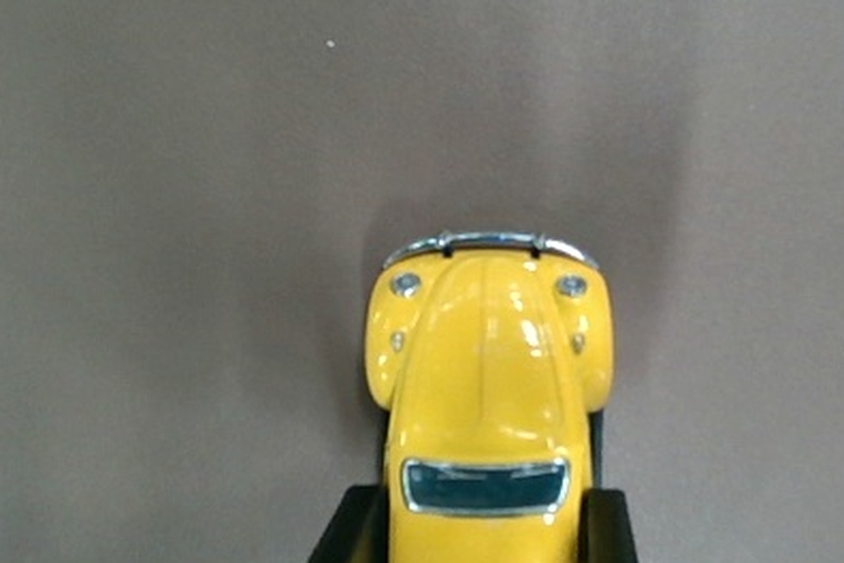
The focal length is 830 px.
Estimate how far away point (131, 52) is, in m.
0.155
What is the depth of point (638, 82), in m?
0.163
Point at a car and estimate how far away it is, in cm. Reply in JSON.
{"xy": [489, 333], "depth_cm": 14.7}
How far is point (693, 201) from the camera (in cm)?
16.9
